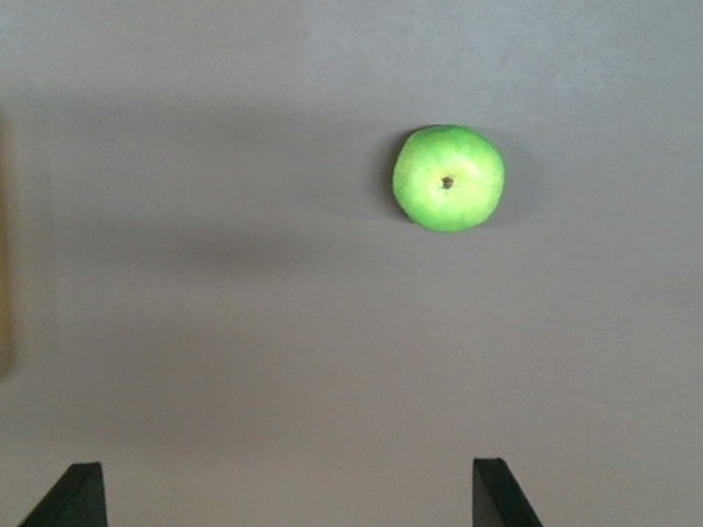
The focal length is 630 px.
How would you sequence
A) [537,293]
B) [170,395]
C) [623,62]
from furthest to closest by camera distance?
1. [170,395]
2. [537,293]
3. [623,62]

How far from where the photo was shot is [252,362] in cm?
54.0

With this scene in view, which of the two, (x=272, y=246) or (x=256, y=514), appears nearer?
(x=272, y=246)

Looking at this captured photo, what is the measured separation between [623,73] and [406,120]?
0.530 ft

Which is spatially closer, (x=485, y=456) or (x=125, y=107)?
(x=125, y=107)

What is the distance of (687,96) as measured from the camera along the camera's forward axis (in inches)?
18.25

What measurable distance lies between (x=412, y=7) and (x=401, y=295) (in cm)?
22.3

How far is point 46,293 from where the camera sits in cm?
52.7

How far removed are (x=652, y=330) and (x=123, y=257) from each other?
440 millimetres

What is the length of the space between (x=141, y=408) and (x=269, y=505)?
0.148m

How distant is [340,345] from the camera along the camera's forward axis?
1.749ft

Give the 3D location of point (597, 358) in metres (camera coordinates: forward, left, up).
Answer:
(0.529, -0.204, -0.078)

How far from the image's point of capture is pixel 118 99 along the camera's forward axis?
0.476m

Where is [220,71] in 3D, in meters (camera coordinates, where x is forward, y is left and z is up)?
(0.468, 0.100, 0.146)

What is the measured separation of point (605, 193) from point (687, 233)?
0.242 ft

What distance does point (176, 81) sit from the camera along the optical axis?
0.471m

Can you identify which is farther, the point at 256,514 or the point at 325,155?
the point at 256,514

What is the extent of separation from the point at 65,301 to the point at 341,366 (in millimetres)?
244

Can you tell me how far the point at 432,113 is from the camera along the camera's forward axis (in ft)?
1.555

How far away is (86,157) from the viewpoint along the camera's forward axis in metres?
0.491

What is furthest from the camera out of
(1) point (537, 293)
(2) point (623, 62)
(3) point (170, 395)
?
(3) point (170, 395)

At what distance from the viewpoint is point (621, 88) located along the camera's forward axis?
463 mm

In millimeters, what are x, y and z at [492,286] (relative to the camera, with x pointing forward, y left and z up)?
(514, -114, -19)
